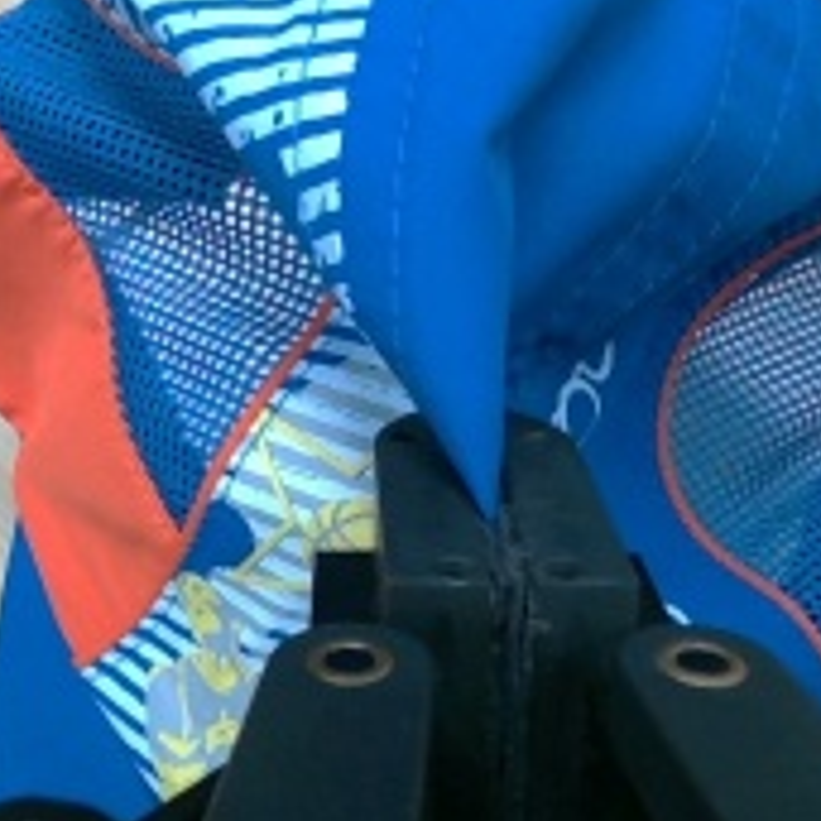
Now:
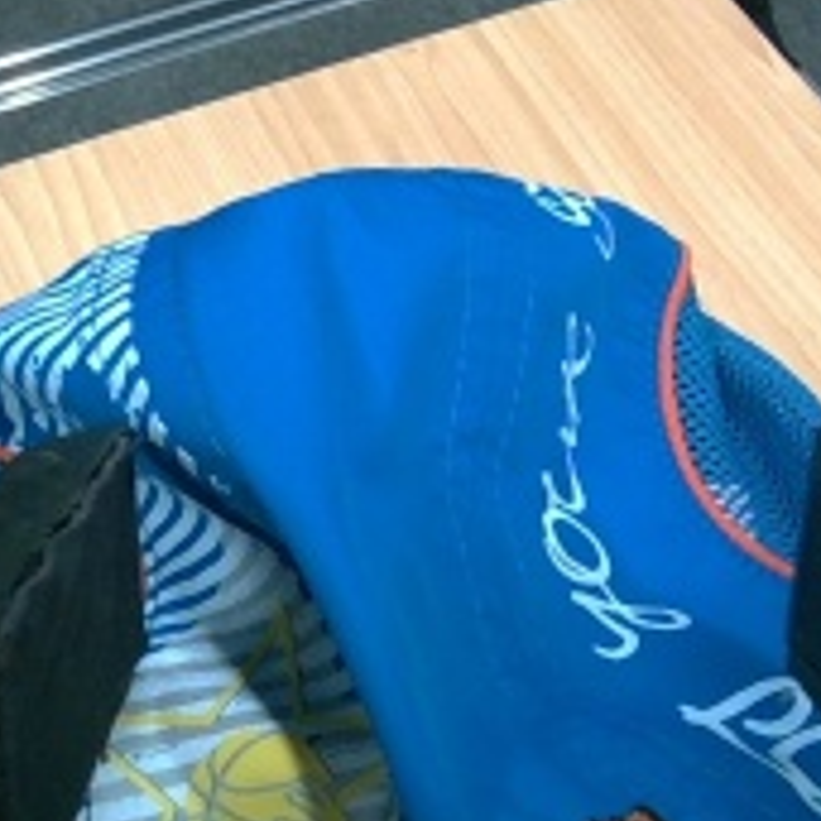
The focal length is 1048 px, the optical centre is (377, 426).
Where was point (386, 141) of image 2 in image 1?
out of view
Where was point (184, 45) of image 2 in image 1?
out of view
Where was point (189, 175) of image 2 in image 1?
out of view
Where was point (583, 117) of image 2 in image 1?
out of view
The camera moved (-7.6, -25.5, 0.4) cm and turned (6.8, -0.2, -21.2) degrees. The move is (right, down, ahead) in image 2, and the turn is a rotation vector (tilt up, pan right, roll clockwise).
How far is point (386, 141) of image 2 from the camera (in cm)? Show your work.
In image 1: out of view, so can't triangulate
Depth: about 47.5 cm
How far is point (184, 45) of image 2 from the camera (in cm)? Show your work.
In image 1: out of view, so can't triangulate
Depth: about 132.6 cm
